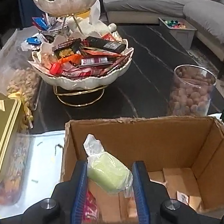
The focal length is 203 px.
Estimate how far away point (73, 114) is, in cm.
51.9
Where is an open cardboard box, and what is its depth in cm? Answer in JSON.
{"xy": [181, 151], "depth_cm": 34.1}
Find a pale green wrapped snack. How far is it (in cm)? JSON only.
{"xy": [108, 177], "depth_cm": 10.8}
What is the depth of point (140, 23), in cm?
177.1
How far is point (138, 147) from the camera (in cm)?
32.5
